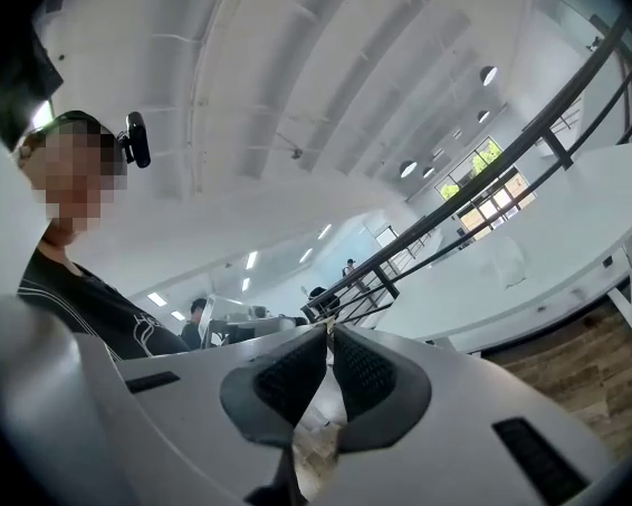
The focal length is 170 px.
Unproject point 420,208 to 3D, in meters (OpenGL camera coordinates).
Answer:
(5.191, 2.217, -7.331)

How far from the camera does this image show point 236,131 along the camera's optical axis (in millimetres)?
2479

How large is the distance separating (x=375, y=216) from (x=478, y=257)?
6835 millimetres

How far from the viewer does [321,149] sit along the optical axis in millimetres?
4087

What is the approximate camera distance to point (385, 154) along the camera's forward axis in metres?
5.552

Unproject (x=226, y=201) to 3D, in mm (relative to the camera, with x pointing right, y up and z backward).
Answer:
(-1823, 1013, -3139)

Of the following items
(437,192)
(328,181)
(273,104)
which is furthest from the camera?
(437,192)

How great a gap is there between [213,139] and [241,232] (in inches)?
68.89

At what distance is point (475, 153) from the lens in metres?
5.061

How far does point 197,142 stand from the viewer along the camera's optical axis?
1.967 metres

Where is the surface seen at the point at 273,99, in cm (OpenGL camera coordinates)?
(-81.5, 266.1, -230.2)

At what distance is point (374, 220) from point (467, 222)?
4.828 meters

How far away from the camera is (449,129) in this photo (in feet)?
15.523

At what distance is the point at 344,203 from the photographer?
5000 mm

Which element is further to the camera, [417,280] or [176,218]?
[176,218]

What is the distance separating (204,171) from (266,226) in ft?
5.101

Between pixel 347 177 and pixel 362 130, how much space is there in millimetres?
1746

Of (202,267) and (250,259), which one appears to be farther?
(250,259)

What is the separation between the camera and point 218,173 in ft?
9.773

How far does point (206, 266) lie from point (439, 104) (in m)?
8.250

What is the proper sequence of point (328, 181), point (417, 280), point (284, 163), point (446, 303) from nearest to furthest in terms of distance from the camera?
point (446, 303), point (417, 280), point (284, 163), point (328, 181)

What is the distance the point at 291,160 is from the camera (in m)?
4.055

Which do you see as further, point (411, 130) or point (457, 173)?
point (457, 173)
